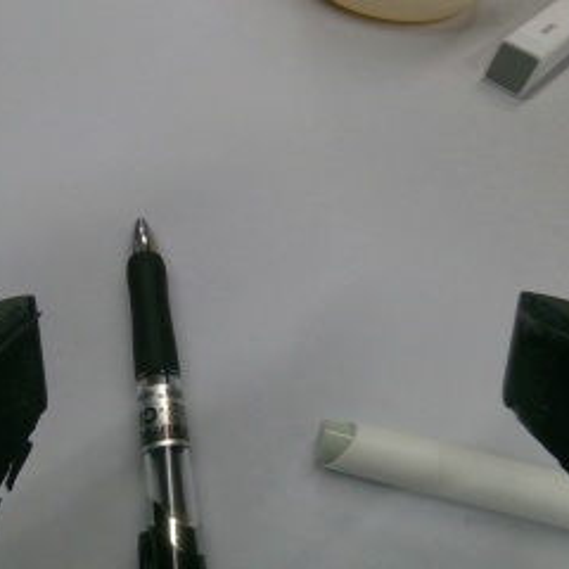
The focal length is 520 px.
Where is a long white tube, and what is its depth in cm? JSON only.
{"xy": [454, 470], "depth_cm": 12.3}
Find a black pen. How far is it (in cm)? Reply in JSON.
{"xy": [157, 380], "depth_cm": 13.1}
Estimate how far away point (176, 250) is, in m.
0.17
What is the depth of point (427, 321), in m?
0.16
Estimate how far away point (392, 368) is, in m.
0.15
